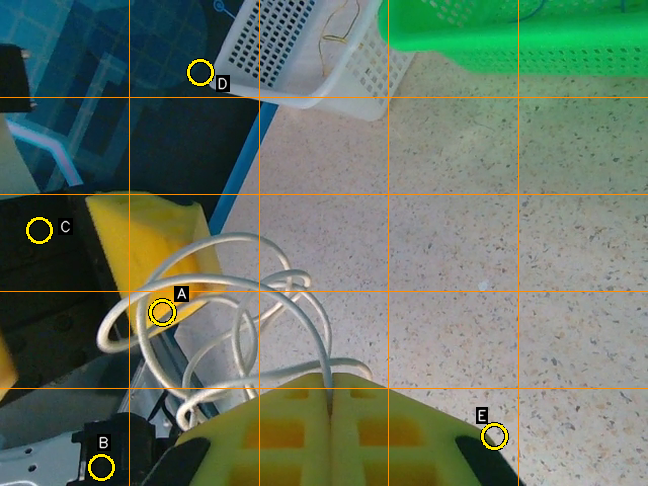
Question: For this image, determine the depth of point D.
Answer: About 64.3 centimetres from the camera.

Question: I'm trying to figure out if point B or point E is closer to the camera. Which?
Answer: Point E is closer.

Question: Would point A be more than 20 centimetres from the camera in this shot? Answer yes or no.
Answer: no

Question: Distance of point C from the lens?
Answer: 14.6 centimetres, roughly.

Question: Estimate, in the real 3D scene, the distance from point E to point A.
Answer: The distance is about 24.5 centimetres.

